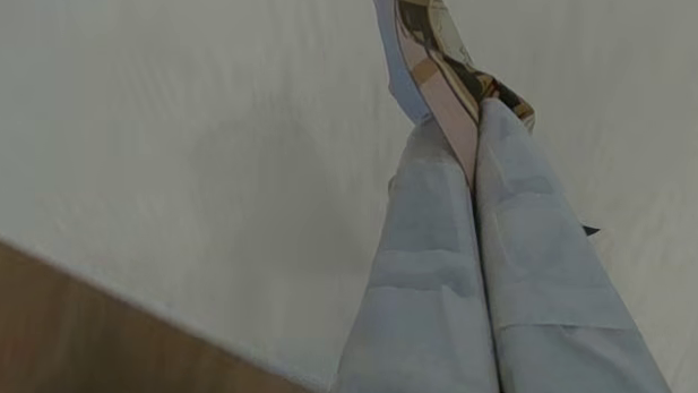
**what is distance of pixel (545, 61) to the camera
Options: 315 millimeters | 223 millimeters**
315 millimeters

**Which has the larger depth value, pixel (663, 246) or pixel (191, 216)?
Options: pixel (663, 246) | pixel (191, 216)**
pixel (191, 216)

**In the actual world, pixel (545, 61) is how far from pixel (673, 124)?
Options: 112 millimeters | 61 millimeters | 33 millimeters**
61 millimeters

